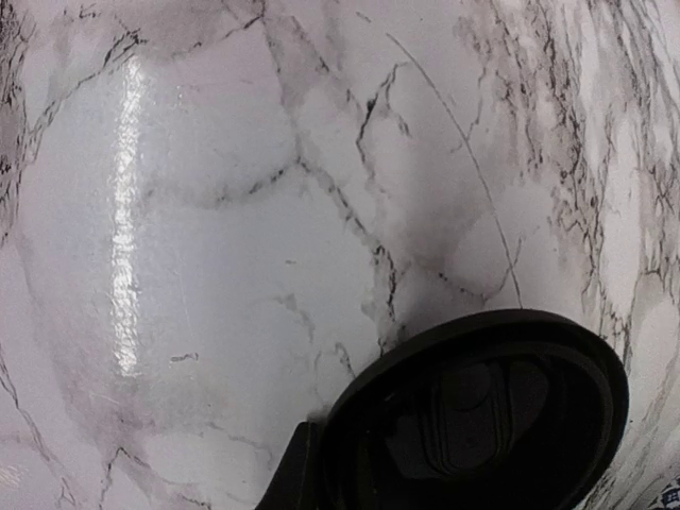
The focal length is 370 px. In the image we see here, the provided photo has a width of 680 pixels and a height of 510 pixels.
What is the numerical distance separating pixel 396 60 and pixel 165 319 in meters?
0.091

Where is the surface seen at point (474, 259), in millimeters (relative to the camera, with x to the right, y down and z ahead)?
(40, 2, 96)

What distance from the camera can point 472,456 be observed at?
0.323 feet

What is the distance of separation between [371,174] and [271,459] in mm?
85

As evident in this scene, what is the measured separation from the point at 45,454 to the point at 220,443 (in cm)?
6.8

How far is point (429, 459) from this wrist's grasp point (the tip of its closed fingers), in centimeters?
3.1

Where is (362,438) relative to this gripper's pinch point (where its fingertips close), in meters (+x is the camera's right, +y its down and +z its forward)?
(0.006, -0.008, -0.014)

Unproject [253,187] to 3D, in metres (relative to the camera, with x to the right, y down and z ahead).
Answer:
(-0.019, -0.016, 0.086)

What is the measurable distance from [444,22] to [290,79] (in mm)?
48

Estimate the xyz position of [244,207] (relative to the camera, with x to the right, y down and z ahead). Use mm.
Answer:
(-21, -11, 86)

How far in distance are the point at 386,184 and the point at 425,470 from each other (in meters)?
0.086

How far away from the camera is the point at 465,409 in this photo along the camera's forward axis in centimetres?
9.4

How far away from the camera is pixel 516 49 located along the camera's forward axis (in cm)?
9.1

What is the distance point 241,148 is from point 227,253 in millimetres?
26

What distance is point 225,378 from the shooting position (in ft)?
0.297

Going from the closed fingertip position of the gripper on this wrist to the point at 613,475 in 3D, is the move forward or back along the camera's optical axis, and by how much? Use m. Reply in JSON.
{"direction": "forward", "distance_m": 0.031}

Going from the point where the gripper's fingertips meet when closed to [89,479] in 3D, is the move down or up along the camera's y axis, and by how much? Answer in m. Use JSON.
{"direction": "down", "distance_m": 0.025}

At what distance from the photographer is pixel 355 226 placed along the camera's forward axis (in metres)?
0.091

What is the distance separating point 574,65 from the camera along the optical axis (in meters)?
0.095

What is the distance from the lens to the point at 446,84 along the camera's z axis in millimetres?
90

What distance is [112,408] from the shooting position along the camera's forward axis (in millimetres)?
87

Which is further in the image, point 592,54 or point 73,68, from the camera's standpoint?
point 592,54

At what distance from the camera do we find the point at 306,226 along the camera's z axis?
0.292ft
